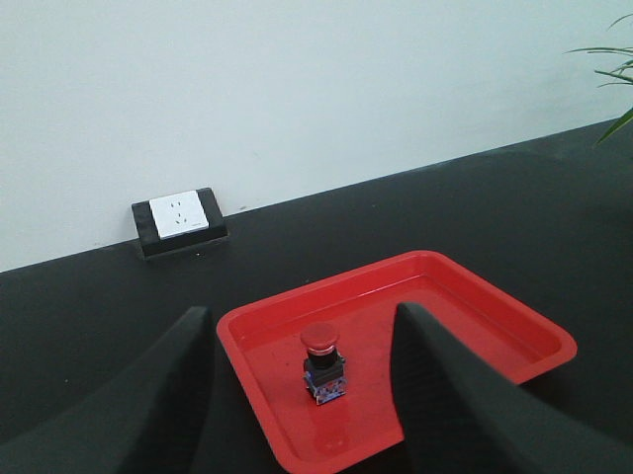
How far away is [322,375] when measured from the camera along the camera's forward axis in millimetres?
483

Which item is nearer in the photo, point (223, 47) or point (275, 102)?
point (223, 47)

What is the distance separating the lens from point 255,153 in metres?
0.95

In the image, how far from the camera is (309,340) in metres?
0.47

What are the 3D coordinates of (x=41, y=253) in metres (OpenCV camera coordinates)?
(-0.465, 0.065, 0.856)

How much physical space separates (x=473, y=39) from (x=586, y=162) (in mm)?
360

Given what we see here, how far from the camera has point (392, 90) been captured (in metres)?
1.03

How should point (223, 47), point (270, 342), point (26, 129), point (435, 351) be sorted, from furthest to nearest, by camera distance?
point (223, 47)
point (26, 129)
point (270, 342)
point (435, 351)

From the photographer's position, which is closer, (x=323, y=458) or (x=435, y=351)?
(x=435, y=351)

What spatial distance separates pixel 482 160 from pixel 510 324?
64.0 centimetres

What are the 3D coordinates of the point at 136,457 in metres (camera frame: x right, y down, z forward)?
(-0.023, 0.032, 0.066)

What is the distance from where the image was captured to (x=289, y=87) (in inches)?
36.71

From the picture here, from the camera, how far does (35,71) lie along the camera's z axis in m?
0.76

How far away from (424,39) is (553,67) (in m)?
0.39

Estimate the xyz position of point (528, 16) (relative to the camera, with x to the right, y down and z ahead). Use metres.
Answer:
(0.491, -0.447, 1.104)

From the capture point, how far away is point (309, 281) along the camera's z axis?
0.72m

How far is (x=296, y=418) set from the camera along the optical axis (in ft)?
1.58

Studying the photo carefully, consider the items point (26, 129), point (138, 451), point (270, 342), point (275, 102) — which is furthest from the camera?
point (275, 102)

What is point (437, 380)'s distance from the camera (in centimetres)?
8.9

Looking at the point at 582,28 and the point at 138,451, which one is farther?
the point at 582,28

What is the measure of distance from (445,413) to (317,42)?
913 millimetres

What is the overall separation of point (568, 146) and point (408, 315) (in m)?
1.24

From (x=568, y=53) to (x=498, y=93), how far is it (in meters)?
0.21
